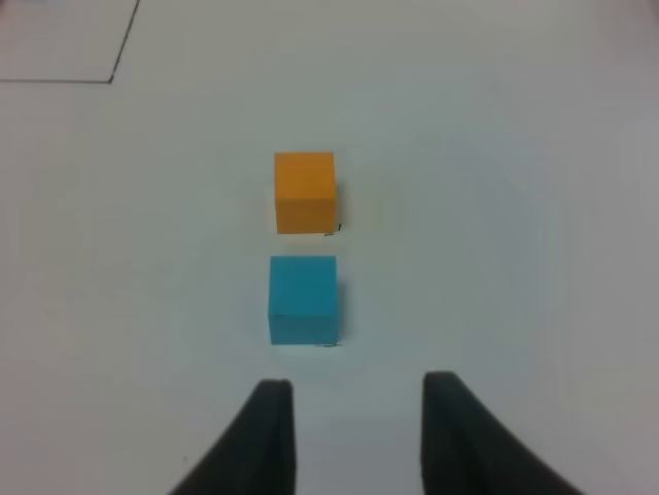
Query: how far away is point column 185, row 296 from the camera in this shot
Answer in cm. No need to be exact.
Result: Somewhere near 41 centimeters.
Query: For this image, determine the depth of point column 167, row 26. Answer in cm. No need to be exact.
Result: Maybe 57 centimeters.
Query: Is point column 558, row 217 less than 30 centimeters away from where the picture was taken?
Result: no
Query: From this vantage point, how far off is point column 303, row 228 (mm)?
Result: Looks like 436 millimeters.
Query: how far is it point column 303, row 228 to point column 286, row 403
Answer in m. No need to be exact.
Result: roughly 0.33 meters
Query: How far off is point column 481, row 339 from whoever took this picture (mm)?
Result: The camera is 399 millimeters from point column 481, row 339.
